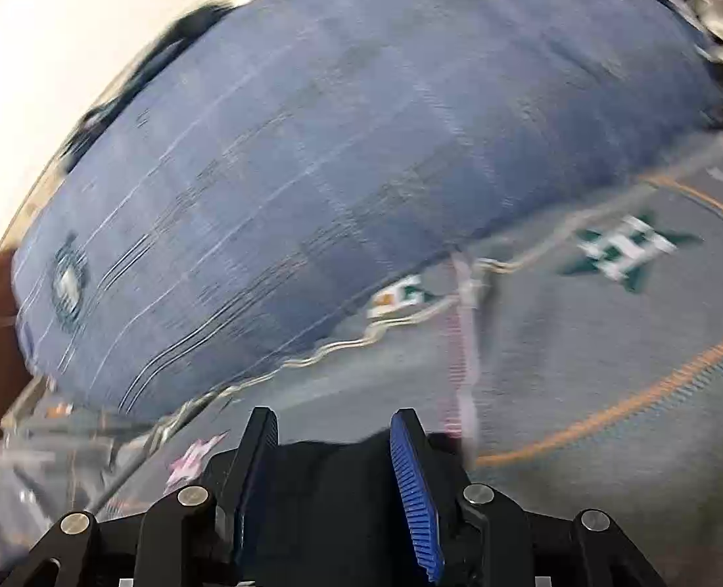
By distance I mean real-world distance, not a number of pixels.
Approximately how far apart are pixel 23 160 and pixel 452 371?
44.96 inches

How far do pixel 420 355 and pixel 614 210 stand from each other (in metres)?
0.220

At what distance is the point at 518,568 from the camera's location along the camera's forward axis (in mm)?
55

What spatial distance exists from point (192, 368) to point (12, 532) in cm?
39.9

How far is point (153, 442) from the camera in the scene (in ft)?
1.504

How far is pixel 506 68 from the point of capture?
0.385 metres

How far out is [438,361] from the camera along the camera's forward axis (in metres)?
0.291

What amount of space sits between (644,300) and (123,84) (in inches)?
28.98

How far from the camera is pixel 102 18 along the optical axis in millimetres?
617

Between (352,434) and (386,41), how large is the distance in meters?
0.421

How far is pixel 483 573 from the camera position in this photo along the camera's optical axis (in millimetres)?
55

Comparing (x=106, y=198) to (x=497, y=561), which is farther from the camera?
(x=106, y=198)

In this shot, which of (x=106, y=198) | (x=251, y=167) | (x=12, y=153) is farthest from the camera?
(x=12, y=153)

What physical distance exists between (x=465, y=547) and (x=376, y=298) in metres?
0.408

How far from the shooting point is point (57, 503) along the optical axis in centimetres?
41.5

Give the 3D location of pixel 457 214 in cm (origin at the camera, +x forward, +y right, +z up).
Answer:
(43.6, 10.7, 8.8)

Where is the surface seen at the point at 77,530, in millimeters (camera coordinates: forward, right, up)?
(55, -56, -47)

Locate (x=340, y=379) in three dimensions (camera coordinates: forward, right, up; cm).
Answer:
(35.5, -1.8, -7.6)

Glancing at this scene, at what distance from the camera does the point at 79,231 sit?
55.1cm

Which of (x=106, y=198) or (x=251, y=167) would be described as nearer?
(x=251, y=167)

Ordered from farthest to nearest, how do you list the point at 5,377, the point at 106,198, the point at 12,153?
1. the point at 12,153
2. the point at 5,377
3. the point at 106,198

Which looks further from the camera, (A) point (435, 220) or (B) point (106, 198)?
(B) point (106, 198)

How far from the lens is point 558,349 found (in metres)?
0.226
